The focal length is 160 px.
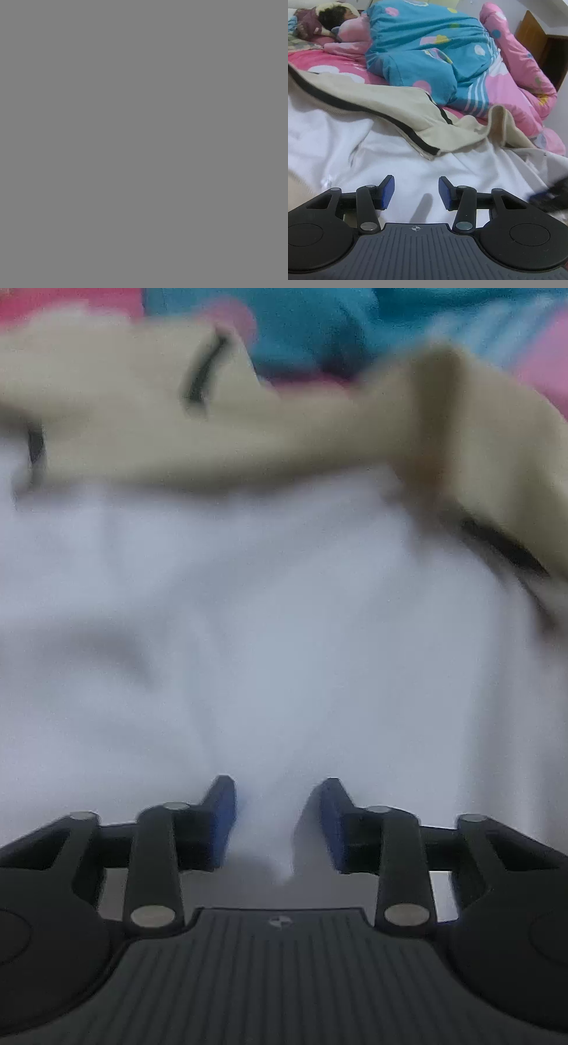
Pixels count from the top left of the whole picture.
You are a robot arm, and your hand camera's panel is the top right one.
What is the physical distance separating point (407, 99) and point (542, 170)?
1.224 ft

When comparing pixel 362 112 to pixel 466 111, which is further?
pixel 466 111

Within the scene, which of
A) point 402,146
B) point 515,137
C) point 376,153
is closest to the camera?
point 376,153

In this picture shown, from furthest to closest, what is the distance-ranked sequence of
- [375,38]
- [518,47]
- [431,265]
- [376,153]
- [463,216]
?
[518,47] → [375,38] → [376,153] → [463,216] → [431,265]

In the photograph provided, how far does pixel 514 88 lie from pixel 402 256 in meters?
0.742

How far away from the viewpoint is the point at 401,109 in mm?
273

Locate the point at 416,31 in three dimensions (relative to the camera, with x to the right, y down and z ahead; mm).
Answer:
(-39, -444, 554)

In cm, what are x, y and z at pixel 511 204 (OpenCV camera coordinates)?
(5.3, 3.9, 8.5)

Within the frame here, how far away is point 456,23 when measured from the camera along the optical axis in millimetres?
602

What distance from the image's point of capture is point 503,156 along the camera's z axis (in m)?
0.361

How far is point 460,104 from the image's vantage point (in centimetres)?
50.7

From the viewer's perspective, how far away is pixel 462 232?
0.206 ft

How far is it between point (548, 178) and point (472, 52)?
55.4 centimetres

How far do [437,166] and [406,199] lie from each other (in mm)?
86

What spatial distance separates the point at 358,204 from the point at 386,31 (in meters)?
0.635

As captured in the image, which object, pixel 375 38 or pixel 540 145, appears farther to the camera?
pixel 540 145

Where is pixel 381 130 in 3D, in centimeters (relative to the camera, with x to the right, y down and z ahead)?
(-7.6, -1.6, 25.8)

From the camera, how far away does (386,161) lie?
216 mm

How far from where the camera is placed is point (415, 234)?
0.060 m

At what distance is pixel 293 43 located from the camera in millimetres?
462

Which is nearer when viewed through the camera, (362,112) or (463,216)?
(463,216)

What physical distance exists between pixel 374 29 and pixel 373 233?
665mm

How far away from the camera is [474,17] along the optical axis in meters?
0.664
